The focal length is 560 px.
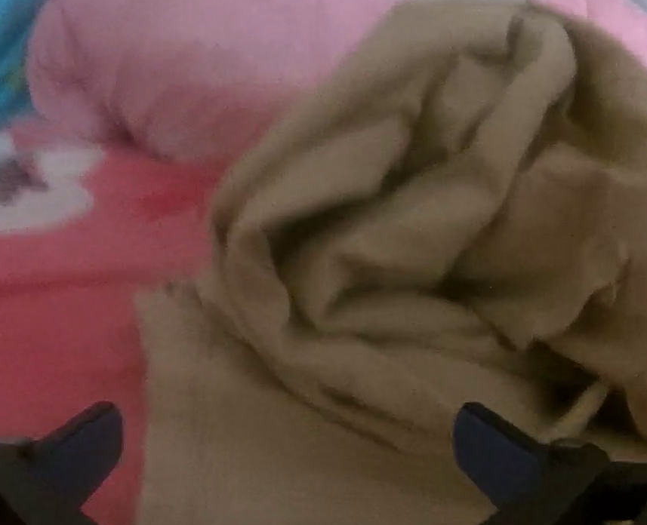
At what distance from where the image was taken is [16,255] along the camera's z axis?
0.285 meters

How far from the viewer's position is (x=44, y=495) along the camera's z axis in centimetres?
7.3

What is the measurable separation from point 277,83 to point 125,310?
0.226 m

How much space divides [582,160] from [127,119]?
37.5cm

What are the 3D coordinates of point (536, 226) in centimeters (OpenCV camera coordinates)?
(6.9, -1.2, 17.4)

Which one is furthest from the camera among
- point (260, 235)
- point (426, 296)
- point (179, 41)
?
point (179, 41)

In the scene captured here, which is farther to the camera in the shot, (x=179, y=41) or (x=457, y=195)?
(x=179, y=41)

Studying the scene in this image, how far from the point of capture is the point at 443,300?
0.201 m

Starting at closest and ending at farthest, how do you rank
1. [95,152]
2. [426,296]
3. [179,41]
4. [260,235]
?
[260,235] < [426,296] < [179,41] < [95,152]

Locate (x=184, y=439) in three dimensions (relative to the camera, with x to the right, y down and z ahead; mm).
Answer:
(-46, 59, 177)

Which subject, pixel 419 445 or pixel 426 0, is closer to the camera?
pixel 419 445

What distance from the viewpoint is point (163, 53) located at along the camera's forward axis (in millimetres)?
392

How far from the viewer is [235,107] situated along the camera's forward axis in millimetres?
413

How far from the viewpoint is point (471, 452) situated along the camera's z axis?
12.8 cm

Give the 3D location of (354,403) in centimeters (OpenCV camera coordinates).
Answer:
(1.1, 4.7, 18.5)

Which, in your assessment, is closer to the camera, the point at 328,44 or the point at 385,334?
the point at 385,334

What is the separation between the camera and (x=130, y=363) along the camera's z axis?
0.221 meters

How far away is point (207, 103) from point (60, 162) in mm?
132

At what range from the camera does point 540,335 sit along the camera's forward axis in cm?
17.6

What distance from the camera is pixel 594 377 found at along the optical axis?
0.172 meters

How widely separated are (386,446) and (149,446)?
0.263 ft

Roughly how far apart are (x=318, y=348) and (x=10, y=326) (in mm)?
148

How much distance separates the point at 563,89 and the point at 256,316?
13.6cm
